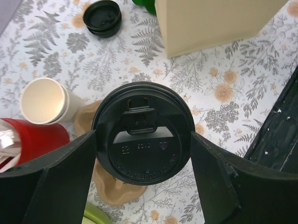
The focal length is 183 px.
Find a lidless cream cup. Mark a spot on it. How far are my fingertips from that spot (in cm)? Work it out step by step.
Where the fingertips would meet: at (143, 135), depth ≈ 14.9 cm
Lidless cream cup: at (44, 100), depth ≈ 35.0 cm
Ahead = object depth - fingertip depth = 35.0 - 14.9 = 20.1 cm
Right of the fingertips ≈ -19.4 cm
Down from the fingertips ≈ -4.3 cm
Distance = sqrt(ahead^2 + right^2 + down^2) = sqrt(20.1^2 + (-19.4)^2 + (-4.3)^2) = 28.3 cm
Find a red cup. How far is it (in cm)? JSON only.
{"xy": [32, 140], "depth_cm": 32.6}
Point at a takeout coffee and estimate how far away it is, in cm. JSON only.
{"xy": [143, 132], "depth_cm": 14.2}
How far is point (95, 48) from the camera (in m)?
0.468
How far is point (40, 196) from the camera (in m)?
0.067
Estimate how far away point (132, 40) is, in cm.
45.9
